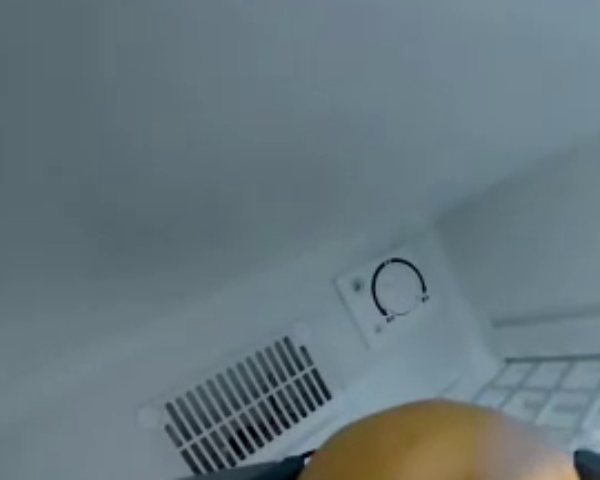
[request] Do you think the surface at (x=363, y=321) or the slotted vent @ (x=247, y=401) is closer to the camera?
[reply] the slotted vent @ (x=247, y=401)
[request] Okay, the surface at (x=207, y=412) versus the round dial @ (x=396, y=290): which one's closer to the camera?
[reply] the surface at (x=207, y=412)
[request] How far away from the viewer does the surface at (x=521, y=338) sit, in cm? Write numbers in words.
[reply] twenty centimetres
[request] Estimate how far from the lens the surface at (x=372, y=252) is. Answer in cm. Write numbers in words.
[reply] twenty-two centimetres
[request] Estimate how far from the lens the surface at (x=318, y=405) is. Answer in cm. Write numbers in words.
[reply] nineteen centimetres
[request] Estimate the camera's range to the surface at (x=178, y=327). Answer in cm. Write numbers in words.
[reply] eighteen centimetres
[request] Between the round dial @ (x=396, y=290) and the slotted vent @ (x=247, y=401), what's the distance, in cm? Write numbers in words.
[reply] twelve centimetres
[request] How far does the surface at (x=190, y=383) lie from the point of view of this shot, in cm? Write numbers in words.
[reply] seventeen centimetres
